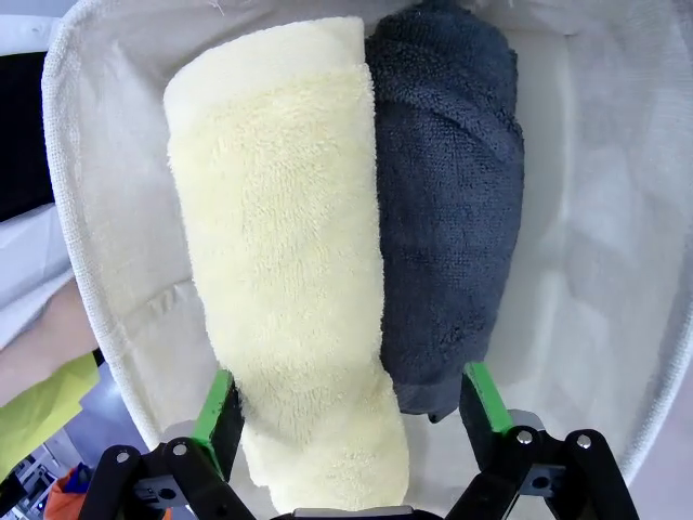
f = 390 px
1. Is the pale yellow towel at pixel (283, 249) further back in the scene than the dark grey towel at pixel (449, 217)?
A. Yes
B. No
B
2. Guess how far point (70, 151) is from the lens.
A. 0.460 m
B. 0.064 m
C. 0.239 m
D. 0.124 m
D
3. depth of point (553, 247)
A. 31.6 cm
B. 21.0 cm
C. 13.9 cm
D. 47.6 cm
B
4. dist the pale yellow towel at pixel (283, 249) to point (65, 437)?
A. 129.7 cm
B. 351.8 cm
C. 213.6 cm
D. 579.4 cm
B
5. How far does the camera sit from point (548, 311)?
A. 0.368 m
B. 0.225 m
B
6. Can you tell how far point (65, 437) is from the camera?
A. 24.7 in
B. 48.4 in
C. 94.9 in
C
